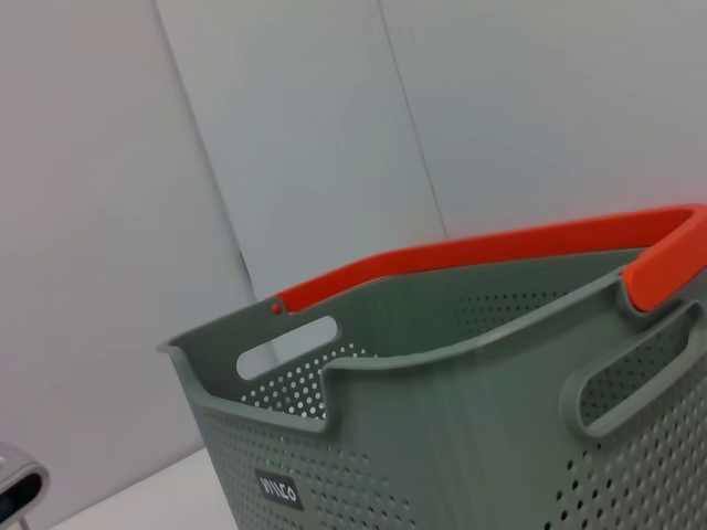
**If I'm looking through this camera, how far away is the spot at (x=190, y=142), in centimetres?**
90.8 centimetres

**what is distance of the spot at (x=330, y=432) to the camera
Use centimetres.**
34.0 centimetres

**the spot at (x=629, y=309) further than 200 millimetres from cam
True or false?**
True

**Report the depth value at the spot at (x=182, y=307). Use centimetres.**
89.2 centimetres

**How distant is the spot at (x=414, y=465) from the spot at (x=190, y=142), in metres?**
0.705 metres

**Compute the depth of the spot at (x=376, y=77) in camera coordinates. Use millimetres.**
628 millimetres

